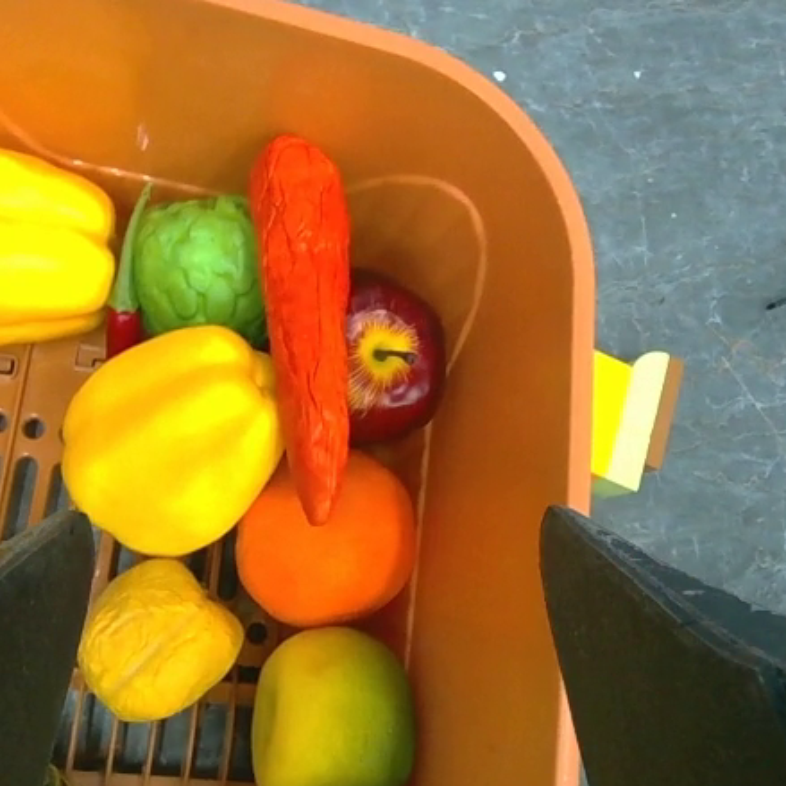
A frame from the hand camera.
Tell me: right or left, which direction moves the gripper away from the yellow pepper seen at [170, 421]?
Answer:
Right
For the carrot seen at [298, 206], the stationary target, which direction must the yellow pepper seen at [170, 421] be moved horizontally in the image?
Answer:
Right
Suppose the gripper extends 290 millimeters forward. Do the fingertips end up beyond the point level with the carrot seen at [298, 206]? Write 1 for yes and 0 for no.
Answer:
1
